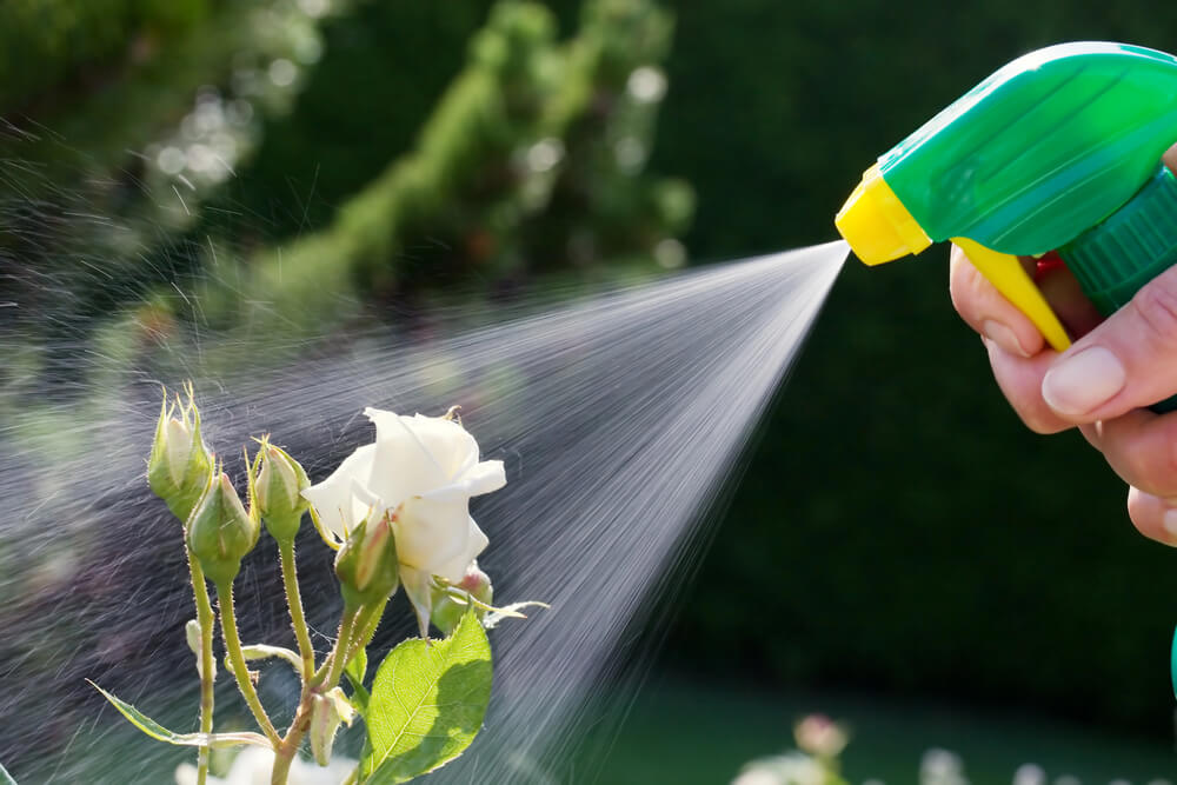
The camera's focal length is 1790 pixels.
Quick check: width of the plastic spray nozzle at (878,223)? A rough figure will do.
2 cm
What's the grasp width for the white rose at (413,496)?
Options: 8 cm | 4 cm
4 cm
Figure out the length of the flower stem at (241,664). A rough figure will do.
4 cm
What distance is the plastic spray nozzle at (878,223) from the camera at?
Options: 24 cm | 36 cm | 80 cm | 53 cm
53 cm
Across, is the rose bud at (179,458) bigger than 3 cm?
Options: No | Yes
No
Need the green leaf at (180,738)'s length.
Options: 2 cm | 6 cm | 3 cm | 4 cm
4 cm
For this image, determine the depth of the flower stem at (241,664).
Options: 7 cm | 38 cm | 13 cm | 22 cm
38 cm
